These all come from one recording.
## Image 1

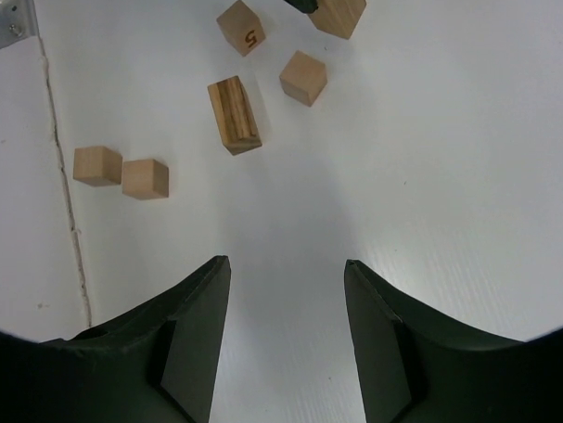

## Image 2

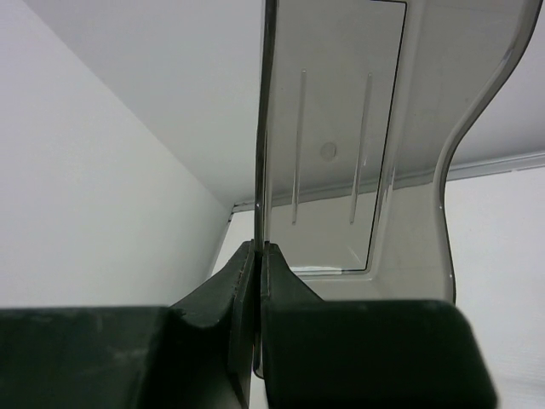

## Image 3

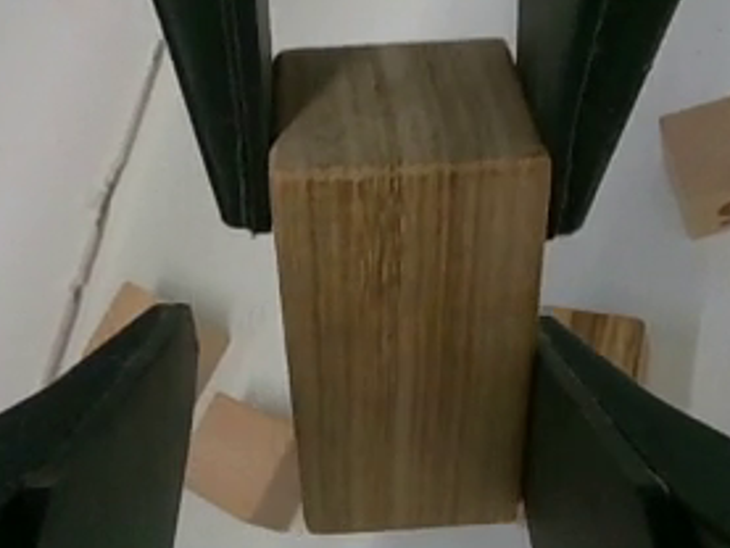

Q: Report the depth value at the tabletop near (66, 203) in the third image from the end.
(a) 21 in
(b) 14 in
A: (b)
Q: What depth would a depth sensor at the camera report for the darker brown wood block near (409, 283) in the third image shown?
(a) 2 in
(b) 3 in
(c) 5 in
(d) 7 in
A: (c)
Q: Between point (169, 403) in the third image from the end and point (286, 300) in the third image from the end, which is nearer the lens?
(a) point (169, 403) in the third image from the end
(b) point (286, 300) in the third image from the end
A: (a)
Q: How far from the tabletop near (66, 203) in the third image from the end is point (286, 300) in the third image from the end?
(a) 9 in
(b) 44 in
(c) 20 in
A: (a)
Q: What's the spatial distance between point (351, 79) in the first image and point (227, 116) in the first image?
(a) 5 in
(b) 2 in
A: (a)
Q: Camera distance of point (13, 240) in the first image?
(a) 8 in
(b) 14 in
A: (b)
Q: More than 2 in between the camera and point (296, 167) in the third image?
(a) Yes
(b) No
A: (a)
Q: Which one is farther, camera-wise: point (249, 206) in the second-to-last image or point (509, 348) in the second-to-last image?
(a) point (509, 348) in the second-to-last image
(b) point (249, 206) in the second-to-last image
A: (b)
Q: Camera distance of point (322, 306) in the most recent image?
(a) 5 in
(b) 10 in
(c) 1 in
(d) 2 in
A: (a)
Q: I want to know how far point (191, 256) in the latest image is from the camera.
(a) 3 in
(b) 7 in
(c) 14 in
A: (c)
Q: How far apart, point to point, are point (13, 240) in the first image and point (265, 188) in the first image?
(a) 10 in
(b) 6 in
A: (a)
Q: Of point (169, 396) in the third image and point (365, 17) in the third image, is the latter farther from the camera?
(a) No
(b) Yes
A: (b)
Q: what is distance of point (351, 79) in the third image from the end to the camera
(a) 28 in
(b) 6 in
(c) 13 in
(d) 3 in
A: (c)
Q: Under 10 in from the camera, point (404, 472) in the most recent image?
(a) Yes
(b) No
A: (a)
